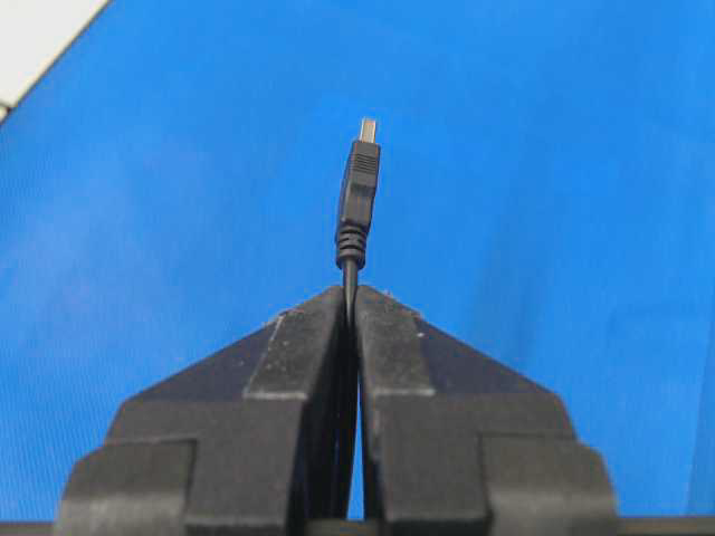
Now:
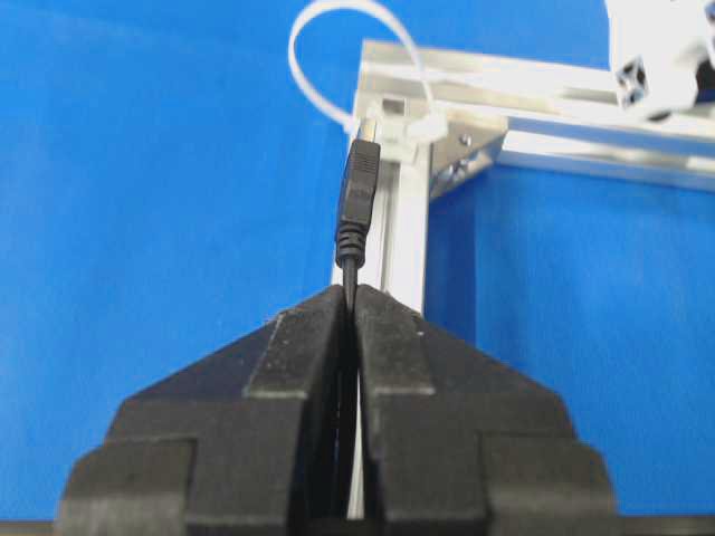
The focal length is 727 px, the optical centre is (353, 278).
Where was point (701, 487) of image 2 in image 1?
out of view
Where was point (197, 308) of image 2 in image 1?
[602, 384]
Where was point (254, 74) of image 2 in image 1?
[652, 137]
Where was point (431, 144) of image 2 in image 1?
out of view
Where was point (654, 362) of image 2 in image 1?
out of view
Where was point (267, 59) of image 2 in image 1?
[665, 124]
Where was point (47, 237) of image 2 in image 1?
[454, 275]
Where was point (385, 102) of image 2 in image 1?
out of view
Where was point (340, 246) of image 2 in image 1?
moved
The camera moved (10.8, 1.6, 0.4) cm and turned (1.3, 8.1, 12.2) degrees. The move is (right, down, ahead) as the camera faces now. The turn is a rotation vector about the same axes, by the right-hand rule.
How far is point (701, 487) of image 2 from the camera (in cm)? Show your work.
In image 1: out of view, so can't triangulate
Depth by eye: about 22.8 cm
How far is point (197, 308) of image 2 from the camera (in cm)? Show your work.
In image 1: (602, 384)
Lens distortion: small
Corrected for the turn = (602, 384) rotated by (-1.3, -8.1, -12.2) degrees = (511, 354)
Disparity in x = 511 - 197 = 314 px
Pixels from centre = 511 - 353 = 158 px
Depth = (focal length * move right - pixels from centre * move ahead) / disparity = (727 * 10.8 - 158 * 0.4) / 314 = (7851.6 - 63.2) / 314 = 7788.4 / 314 = 24.8 cm
